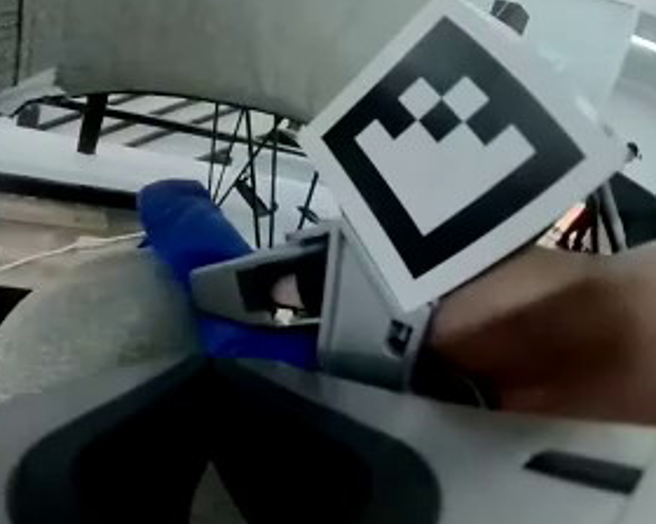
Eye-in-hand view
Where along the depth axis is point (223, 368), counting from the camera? Looks like 0.102 m.
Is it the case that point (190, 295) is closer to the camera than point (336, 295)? No.
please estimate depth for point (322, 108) Depth: 0.348 m.
